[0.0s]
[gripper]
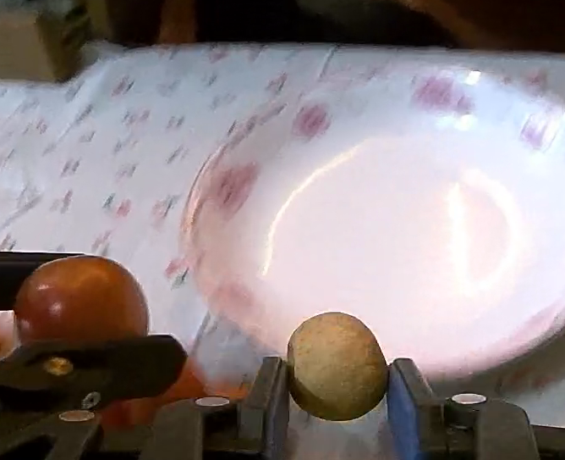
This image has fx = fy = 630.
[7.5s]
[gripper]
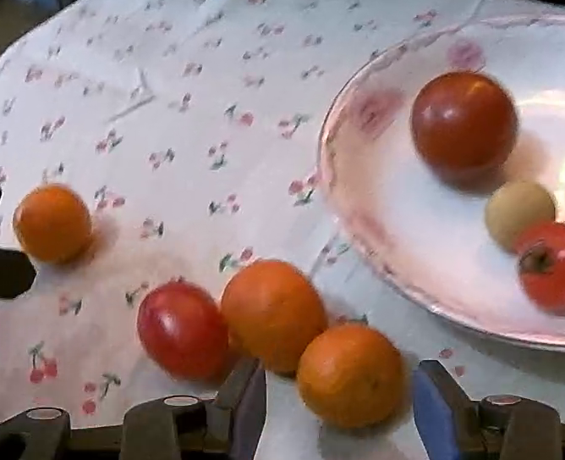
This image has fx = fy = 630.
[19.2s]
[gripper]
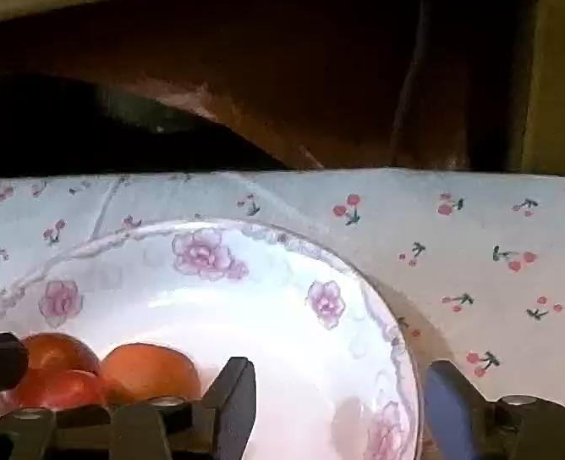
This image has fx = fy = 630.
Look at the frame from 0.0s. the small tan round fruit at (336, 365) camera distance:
5.3 inches
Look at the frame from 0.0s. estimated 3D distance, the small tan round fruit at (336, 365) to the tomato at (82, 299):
3.1 inches
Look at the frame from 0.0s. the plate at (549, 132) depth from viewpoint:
10.5 inches
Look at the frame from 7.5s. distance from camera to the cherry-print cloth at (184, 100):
12.8 inches
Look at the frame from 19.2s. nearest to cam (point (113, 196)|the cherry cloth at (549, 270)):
The cherry cloth at (549, 270)
